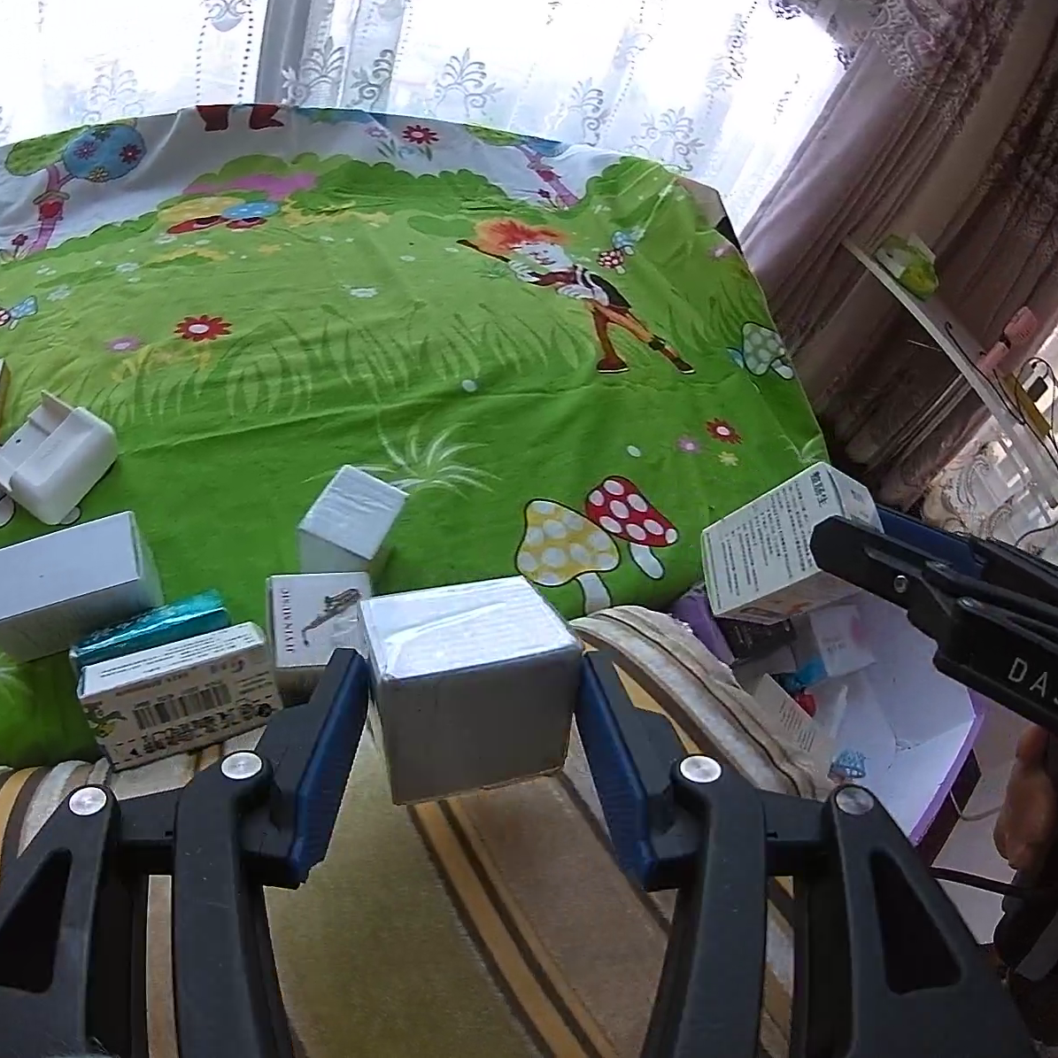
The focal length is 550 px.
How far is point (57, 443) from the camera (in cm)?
22.7
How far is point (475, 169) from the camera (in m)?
0.575
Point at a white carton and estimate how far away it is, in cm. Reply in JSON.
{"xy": [66, 585], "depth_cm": 17.5}
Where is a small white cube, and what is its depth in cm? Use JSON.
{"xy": [351, 528], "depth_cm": 22.4}
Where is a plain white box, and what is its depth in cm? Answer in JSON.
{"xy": [469, 687], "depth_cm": 10.7}
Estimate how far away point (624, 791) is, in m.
0.077
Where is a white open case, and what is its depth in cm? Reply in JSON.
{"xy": [53, 461], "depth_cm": 22.0}
